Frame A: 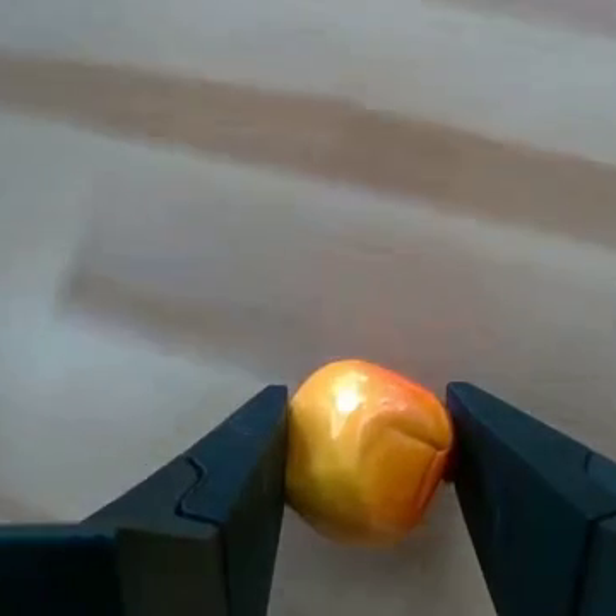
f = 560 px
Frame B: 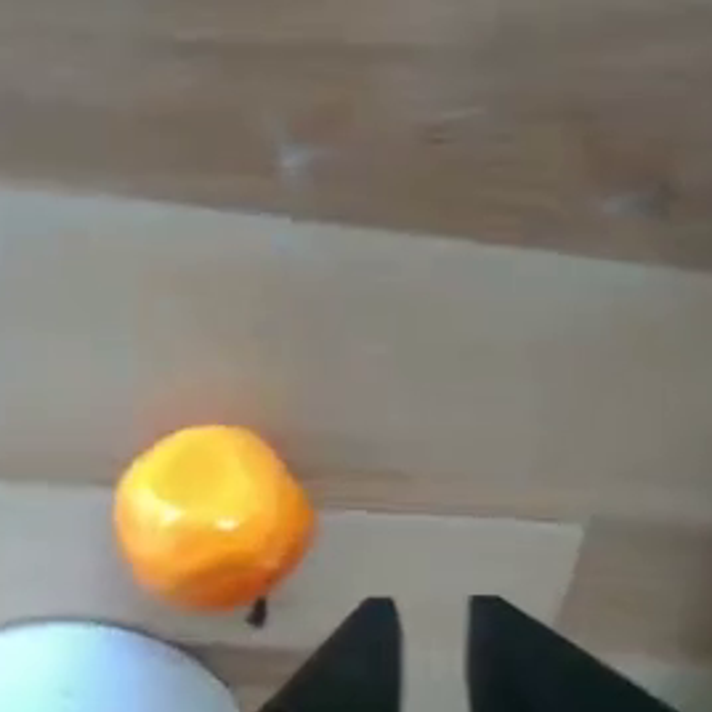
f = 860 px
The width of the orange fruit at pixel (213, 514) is 3.2 cm.
